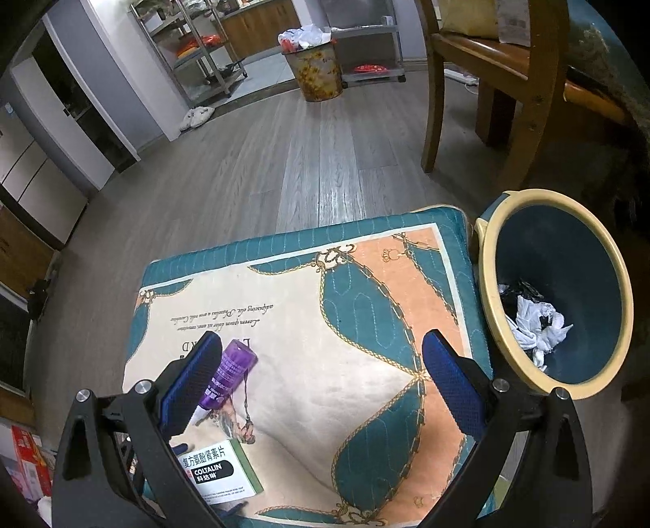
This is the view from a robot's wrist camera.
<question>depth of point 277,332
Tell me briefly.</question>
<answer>I'd say 272 mm.</answer>
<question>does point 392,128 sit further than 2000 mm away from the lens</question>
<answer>no</answer>
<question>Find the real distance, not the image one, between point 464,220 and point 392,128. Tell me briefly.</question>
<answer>650 mm</answer>
